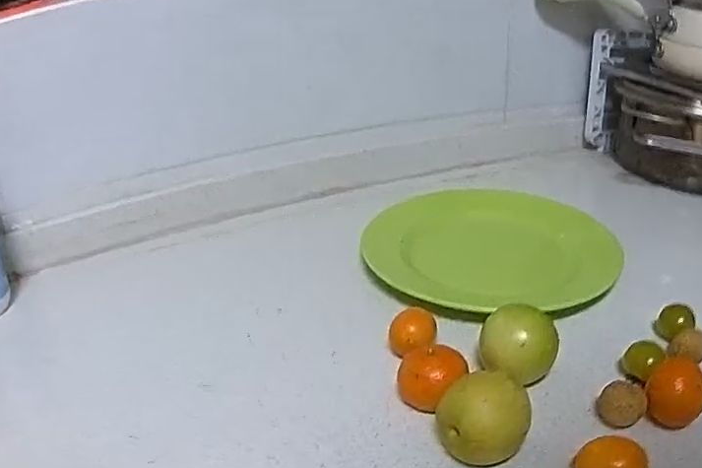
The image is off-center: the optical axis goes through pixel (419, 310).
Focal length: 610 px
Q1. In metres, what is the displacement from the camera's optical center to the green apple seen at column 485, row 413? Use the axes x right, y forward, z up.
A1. (0.036, 0.304, -0.048)

